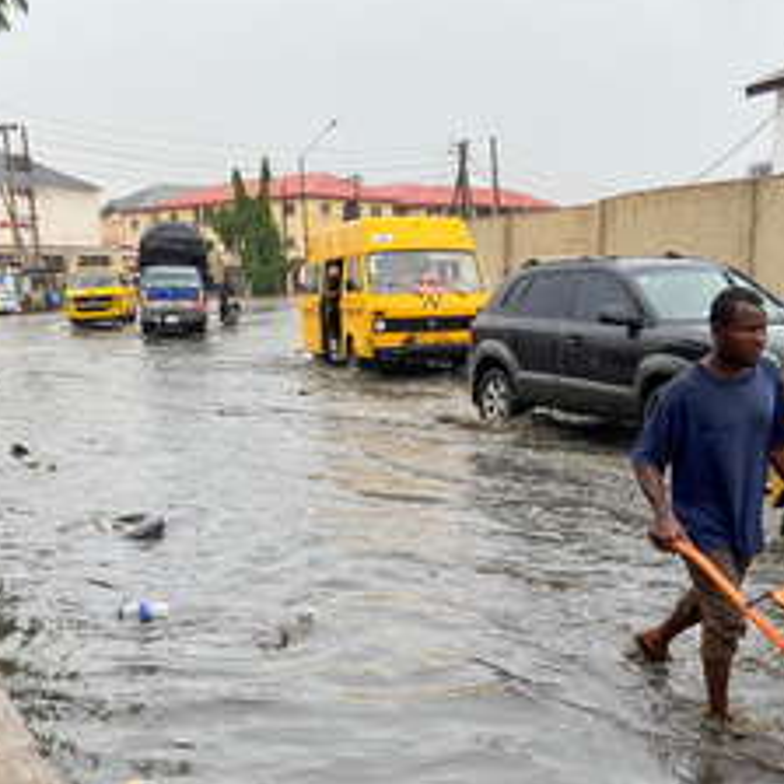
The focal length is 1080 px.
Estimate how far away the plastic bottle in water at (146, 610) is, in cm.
600.6
